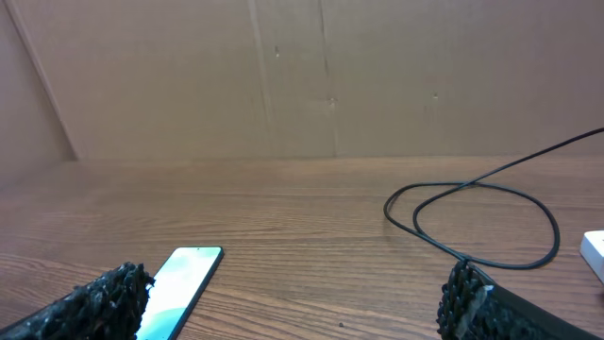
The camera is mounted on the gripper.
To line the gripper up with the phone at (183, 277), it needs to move 14.5cm to the left.
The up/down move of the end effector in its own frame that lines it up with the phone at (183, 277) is 20.8cm down.
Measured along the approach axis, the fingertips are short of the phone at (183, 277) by 21.4cm.
